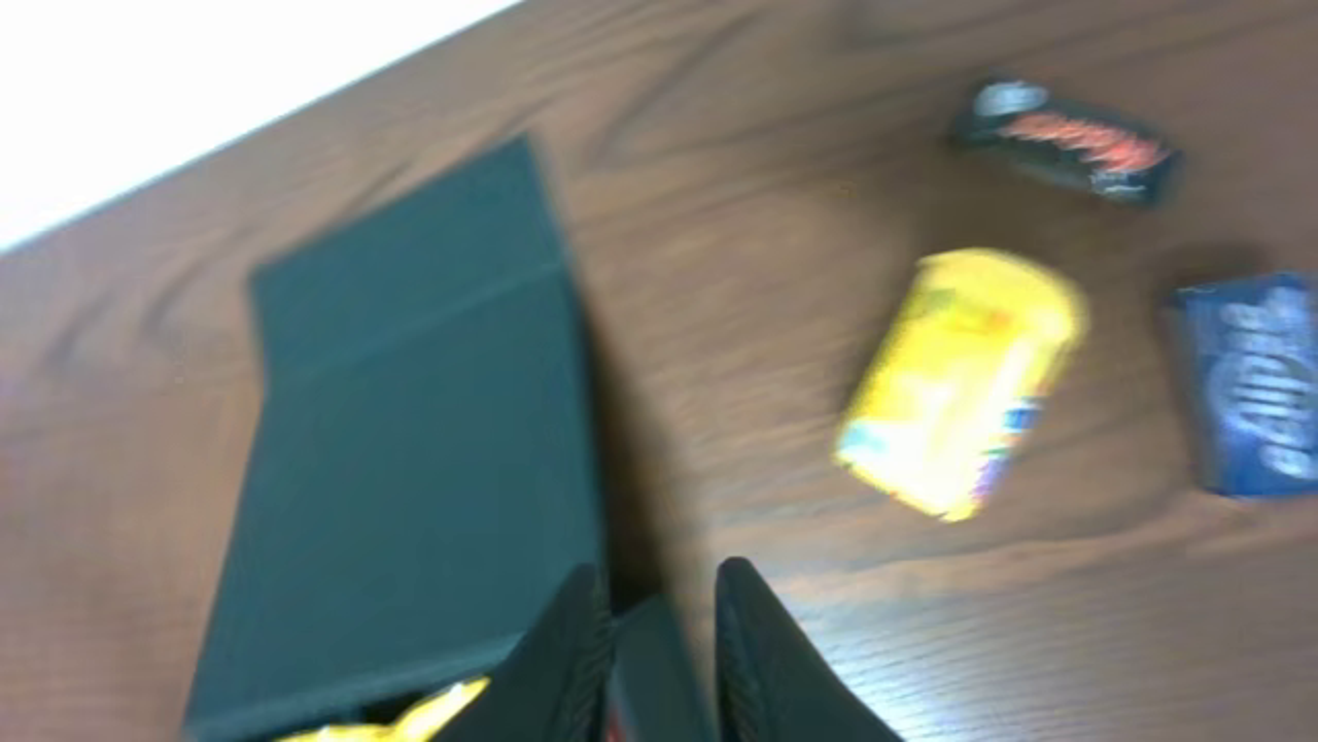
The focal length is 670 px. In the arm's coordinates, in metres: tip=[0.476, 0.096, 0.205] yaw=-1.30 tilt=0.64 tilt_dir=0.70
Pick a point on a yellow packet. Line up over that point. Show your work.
Yellow packet: pixel (991, 322)
Spot straight below the gripper: (795, 514)
Error right in the picture ≈ 0.074 m
Error up in the picture ≈ 0.072 m
Picture right, in the arm's axes = (cos(yaw), sin(yaw)) = (cos(-1.30), sin(-1.30)) = (0.267, -0.964)
Picture up, in the arm's axes = (-sin(yaw), cos(yaw)) = (0.964, 0.267)
Move = error right · picture right + error up · picture up = 0.074 · (0.267, -0.964) + 0.072 · (0.964, 0.267) = (0.089, -0.052) m
New position = tip + move = (0.476, 0.096) + (0.089, -0.052) = (0.565, 0.044) m
Length of the move = √(0.089² + (-0.052)²) = 0.103 m
Lined up before moving (within 0.02 m)? 0.103 ≥ 0.02, so no
